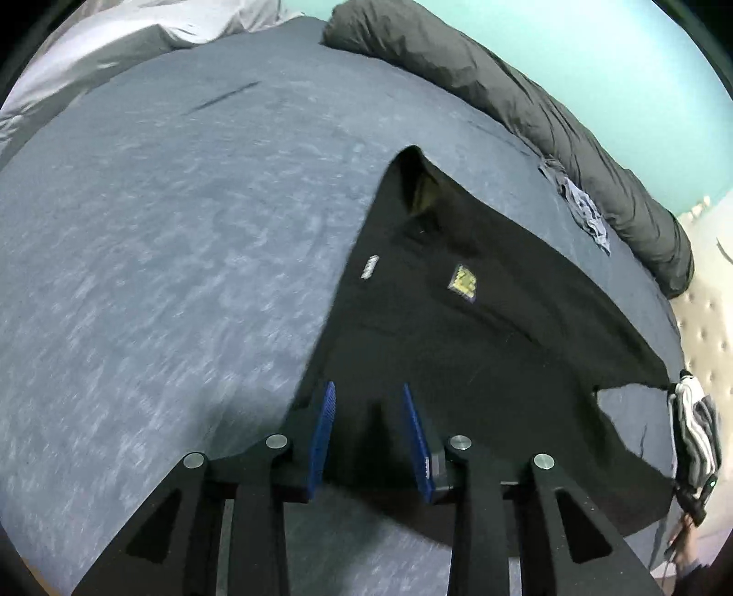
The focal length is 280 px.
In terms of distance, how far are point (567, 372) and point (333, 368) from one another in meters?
0.275

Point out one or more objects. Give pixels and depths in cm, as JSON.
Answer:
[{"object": "dark duvet", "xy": [527, 114], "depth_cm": 57.4}, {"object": "blue-grey bedsheet", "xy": [161, 274], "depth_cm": 16.1}, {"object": "yellow badge", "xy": [463, 278], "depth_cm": 24.9}, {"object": "collar", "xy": [415, 183], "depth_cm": 28.3}, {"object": "black shirt", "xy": [457, 321], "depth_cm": 22.7}]

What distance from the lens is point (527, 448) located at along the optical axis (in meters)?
0.203

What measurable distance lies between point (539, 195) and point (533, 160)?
21.8 centimetres

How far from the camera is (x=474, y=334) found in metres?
0.227

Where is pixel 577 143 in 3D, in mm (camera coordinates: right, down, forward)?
(694, -555, 606)

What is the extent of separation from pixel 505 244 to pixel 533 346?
0.411 ft

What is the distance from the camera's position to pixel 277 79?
35.1cm

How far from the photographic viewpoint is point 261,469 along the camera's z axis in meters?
0.063

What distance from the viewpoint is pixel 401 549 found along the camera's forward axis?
146mm

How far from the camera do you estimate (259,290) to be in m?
0.189

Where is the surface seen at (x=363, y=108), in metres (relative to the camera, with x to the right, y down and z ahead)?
(-0.006, -0.343, 0.385)

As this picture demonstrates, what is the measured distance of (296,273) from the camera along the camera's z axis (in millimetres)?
205

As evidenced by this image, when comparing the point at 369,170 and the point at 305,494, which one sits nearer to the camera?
the point at 305,494

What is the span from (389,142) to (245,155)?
0.693ft

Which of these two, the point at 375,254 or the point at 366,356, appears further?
the point at 375,254

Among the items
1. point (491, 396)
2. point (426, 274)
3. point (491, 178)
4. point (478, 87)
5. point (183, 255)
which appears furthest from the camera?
point (478, 87)

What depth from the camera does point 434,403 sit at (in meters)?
0.190
